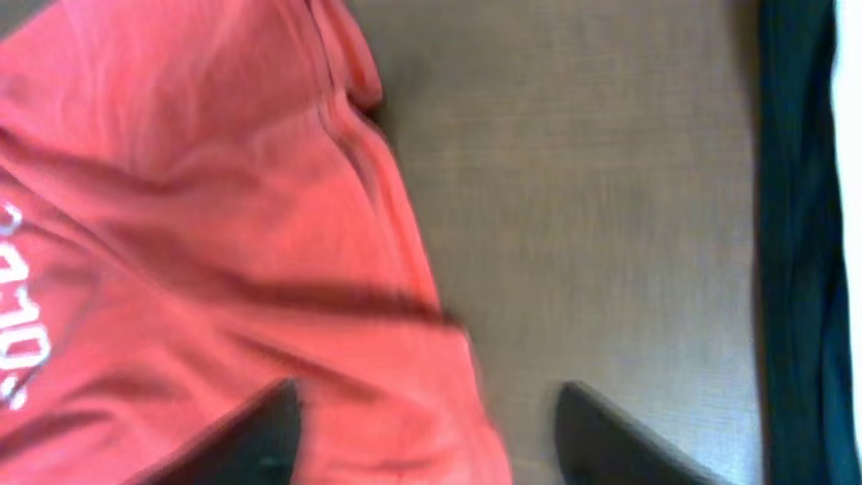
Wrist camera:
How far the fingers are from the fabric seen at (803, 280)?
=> 16.9 cm.
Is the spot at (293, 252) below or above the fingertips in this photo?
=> Above.
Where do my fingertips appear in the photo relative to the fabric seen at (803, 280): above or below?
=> Below.
